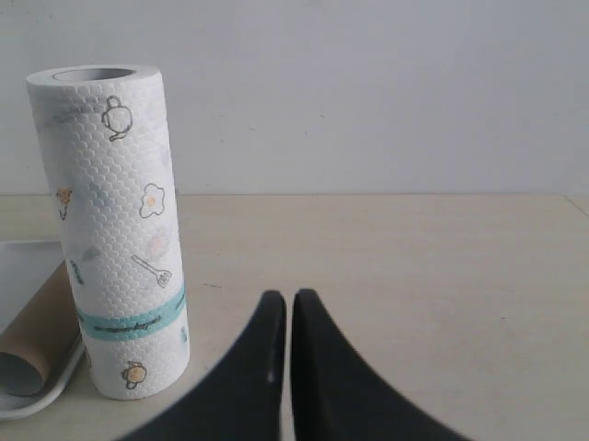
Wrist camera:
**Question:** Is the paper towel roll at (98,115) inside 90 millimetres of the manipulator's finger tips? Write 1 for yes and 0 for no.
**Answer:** 0

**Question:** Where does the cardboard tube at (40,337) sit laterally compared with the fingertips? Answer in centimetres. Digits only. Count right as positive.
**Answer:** -20.4

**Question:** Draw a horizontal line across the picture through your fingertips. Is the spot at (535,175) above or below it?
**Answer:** above

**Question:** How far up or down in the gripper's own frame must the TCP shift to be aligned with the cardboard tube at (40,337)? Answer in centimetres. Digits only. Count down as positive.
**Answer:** 16.4

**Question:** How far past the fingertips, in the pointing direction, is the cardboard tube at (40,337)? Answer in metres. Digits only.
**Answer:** 0.214

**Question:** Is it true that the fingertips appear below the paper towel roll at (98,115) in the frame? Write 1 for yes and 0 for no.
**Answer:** 1

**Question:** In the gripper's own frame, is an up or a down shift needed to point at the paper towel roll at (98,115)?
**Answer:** up

